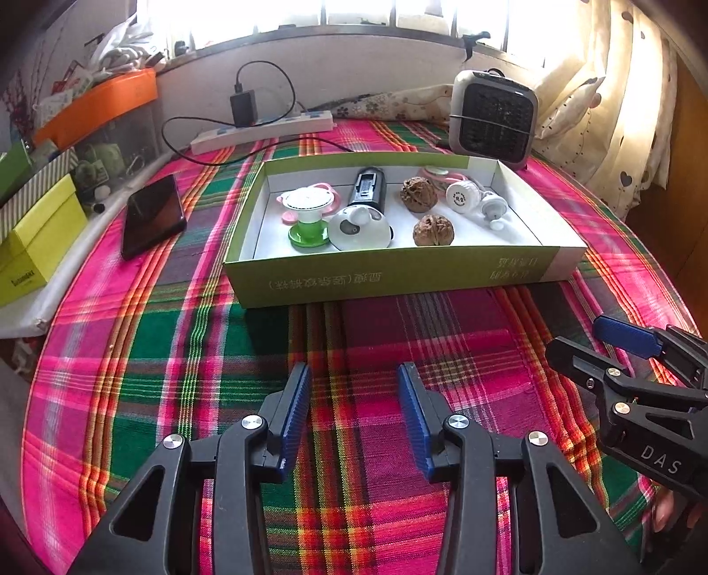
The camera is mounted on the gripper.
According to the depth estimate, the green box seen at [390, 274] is 6 inches from the camera.
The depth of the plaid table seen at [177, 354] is 5 inches.
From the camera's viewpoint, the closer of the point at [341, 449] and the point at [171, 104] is the point at [341, 449].
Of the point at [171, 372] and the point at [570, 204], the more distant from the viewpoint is the point at [570, 204].
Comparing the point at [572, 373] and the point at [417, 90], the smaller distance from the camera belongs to the point at [572, 373].
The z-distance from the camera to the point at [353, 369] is 5 inches.
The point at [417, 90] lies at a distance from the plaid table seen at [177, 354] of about 22 inches.
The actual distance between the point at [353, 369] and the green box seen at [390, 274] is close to 2 inches.
